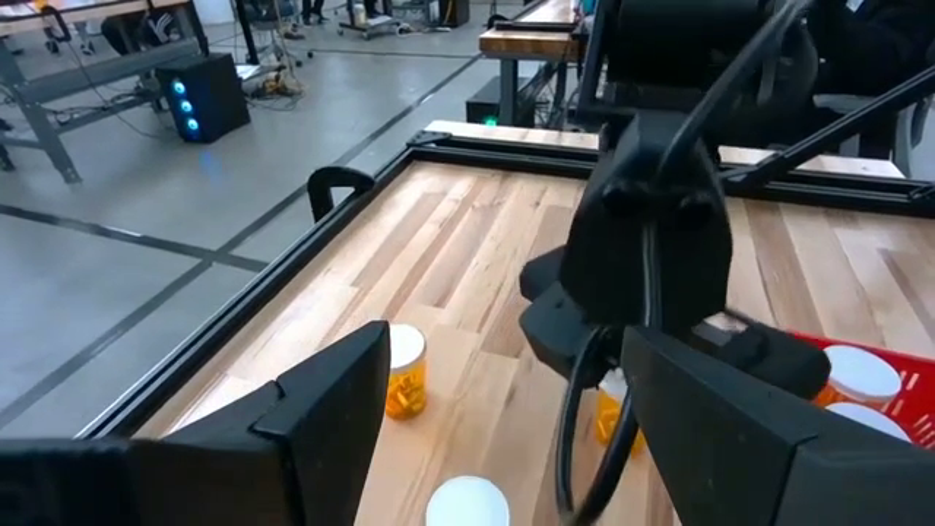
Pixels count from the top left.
In the camera view, which side of the unlabeled orange pill bottle at (x=406, y=396), right or left, faces away from the gripper?
A) right
B) left
B)

Would you be wrong to say the basket at (x=910, y=408) is in neither the centre nor the right of the picture?
A) yes
B) no
A)

